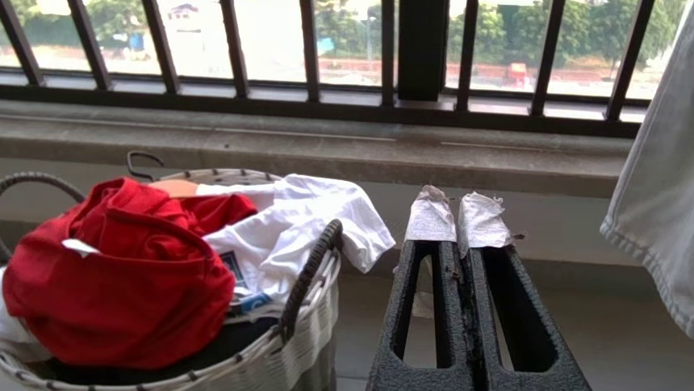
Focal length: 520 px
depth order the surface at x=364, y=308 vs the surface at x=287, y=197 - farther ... The surface at x=364, y=308
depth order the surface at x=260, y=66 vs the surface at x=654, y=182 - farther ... The surface at x=260, y=66
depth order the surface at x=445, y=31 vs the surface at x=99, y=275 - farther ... The surface at x=445, y=31
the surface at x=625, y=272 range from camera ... 96 cm
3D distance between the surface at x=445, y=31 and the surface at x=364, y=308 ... 52 cm
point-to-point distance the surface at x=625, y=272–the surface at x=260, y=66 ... 79 cm
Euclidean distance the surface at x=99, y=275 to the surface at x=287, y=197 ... 24 cm
